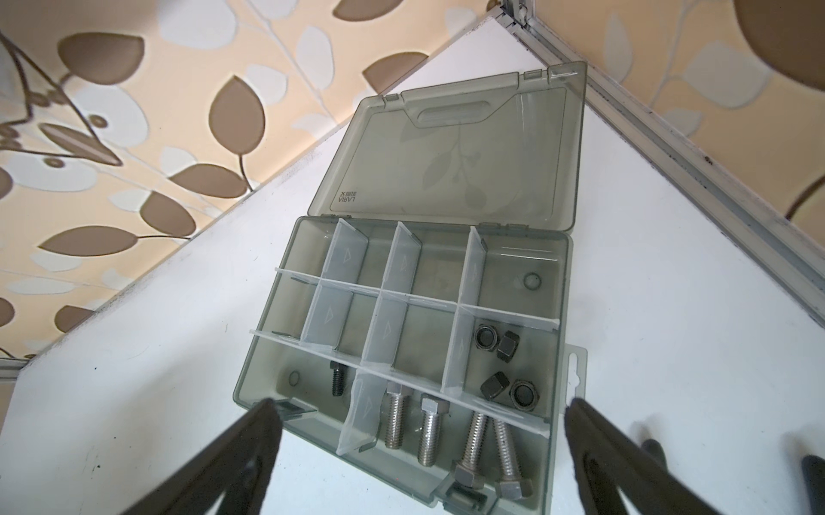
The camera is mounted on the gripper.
- Panning which way, left or right, would bring the box seen at (563, 285) through the centre of the view before it exits? Answer in JSON.
- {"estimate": "right"}
- To set a sponge in the opposite half of the image from the part of the box seen at (563, 285), should the robot put it in the right or left half? Answer in JSON.
- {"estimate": "left"}
